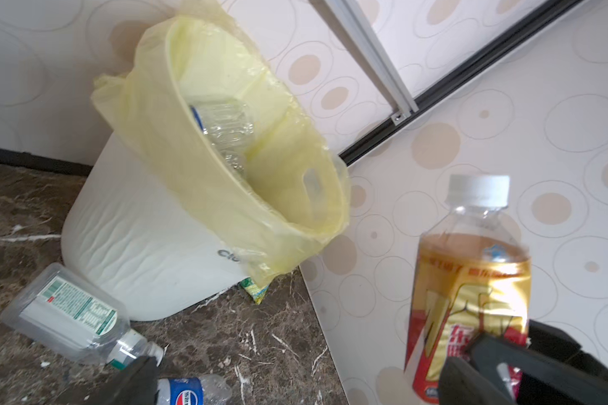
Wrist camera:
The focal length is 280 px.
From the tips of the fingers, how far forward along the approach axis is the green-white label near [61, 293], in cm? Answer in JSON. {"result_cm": 17.1}
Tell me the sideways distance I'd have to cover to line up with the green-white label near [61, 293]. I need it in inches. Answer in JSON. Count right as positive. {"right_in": -9.7}
